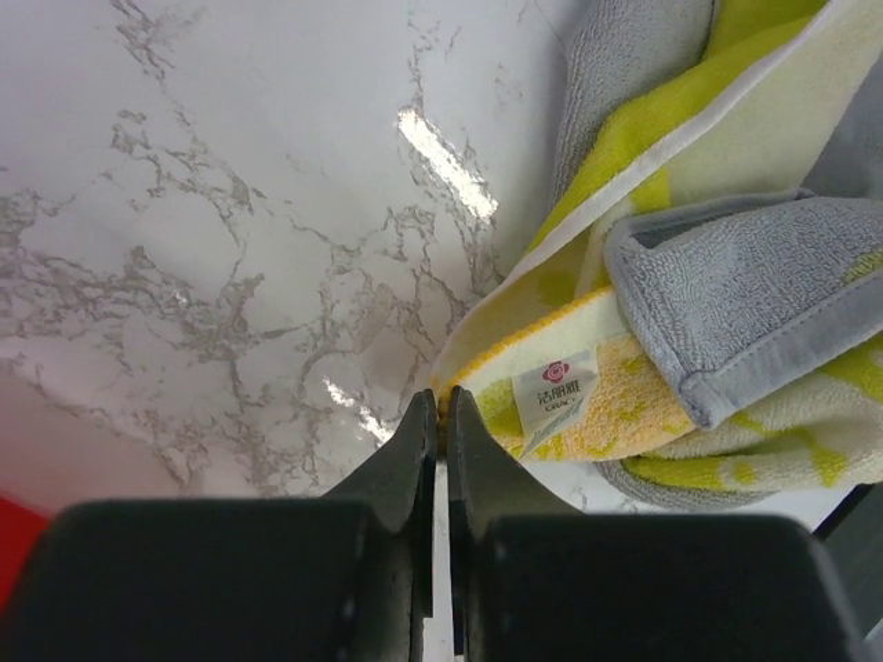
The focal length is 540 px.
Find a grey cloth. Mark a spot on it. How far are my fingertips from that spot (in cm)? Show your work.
Where the fingertips would meet: at (443, 400), depth ≈ 14.9 cm
Grey cloth: at (747, 290), depth ≈ 16.7 cm
Forward = object depth - fingertip depth = 16.7 - 14.9 = 1.8 cm
Right of the fingertips ≈ 9.4 cm
Down from the fingertips ≈ -3.2 cm
Straight-line distance = √(forward² + right² + down²) = √(1.8² + 9.4² + (-3.2)²) = 10.1 cm
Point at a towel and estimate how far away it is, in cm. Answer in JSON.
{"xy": [553, 317], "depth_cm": 16.1}
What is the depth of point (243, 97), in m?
0.156
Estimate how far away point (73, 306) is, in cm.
15.7
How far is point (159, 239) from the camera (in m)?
0.160
